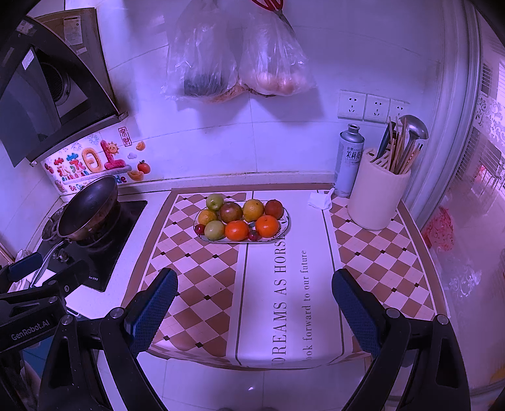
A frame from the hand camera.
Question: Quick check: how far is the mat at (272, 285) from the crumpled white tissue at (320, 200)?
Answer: 32.6 cm

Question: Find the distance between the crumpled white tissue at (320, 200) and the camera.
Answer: 62.8 cm

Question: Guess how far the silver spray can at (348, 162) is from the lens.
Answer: 55.5 cm

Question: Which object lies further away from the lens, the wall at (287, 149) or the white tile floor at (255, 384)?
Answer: the white tile floor

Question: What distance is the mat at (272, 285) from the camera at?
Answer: 44.9 cm

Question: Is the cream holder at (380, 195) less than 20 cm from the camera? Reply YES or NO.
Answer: NO

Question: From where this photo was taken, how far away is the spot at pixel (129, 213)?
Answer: 68.9 cm

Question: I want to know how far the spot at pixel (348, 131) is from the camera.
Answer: 52.5 cm

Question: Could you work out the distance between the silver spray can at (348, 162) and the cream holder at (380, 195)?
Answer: 15.4 cm

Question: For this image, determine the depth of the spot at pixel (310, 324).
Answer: 36.7 cm

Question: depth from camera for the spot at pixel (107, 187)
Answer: 62.6 cm

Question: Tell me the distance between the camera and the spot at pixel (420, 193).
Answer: 53.5 cm

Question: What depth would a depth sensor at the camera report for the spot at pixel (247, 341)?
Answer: 35.3 cm

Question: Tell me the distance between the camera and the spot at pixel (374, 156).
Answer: 46.4 cm

